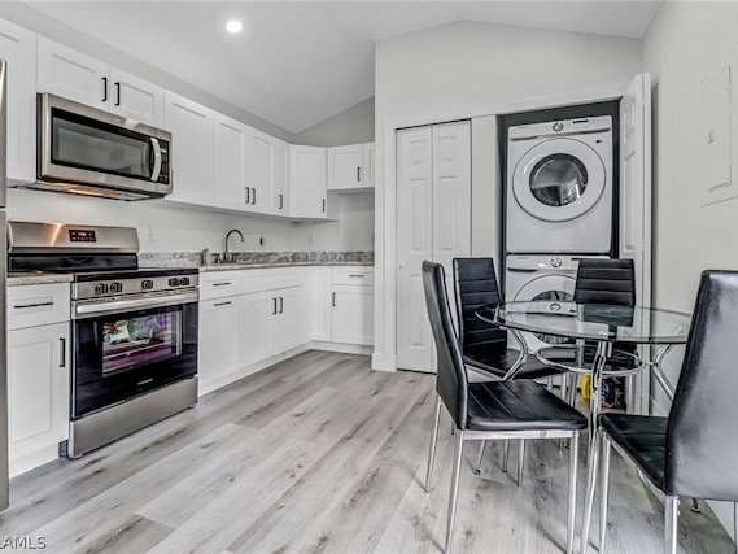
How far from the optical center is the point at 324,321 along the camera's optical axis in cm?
438

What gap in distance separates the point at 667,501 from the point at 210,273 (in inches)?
110

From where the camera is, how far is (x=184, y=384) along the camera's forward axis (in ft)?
8.91

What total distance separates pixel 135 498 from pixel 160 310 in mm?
1154

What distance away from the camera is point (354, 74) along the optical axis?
4277mm

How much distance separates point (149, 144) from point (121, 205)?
23.1 inches

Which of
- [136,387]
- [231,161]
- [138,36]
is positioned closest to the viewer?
[136,387]

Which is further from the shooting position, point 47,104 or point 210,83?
point 210,83

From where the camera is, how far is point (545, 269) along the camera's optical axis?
319cm

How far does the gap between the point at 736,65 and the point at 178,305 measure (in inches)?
119

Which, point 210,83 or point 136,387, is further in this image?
point 210,83

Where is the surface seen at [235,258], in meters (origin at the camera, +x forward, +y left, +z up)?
(4.19, 1.35, 0.18)

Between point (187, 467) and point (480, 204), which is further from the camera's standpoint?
point (480, 204)

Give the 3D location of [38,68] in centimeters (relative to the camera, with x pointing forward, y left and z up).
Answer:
(221, 176, 111)

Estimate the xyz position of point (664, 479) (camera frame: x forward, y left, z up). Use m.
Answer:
(1.02, -0.73, -0.50)

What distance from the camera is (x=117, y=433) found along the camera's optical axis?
7.45 feet

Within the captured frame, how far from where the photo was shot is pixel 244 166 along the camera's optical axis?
373 centimetres

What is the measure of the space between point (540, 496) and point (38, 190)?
10.5ft

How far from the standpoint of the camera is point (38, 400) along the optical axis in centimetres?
195

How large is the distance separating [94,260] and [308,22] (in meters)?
2.45

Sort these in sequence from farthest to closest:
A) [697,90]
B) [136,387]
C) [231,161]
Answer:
1. [231,161]
2. [136,387]
3. [697,90]

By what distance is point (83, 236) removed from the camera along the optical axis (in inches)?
99.6

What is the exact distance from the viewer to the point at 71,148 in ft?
7.64
